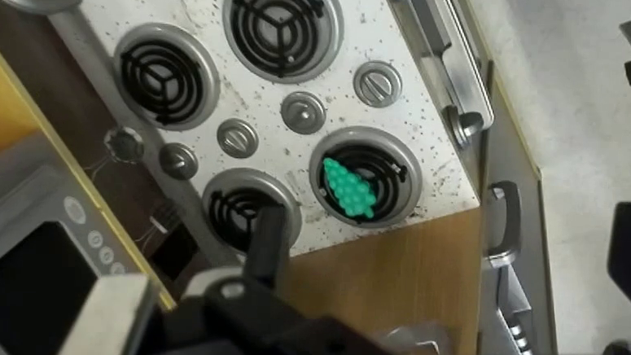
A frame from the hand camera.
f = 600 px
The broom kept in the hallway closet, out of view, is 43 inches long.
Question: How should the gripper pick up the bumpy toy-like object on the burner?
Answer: Grip it gently across its narrower sides and lift it straight up so it doesn't catch on the coil.

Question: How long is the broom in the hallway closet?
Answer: The broom is 43 inches long.

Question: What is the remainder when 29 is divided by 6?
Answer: Five

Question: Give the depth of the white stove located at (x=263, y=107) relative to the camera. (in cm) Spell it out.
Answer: Seventy-one centimetres

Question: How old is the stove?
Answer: The photo can't tell me the stove's age.

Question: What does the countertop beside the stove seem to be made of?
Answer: Wood or a wood-look laminate

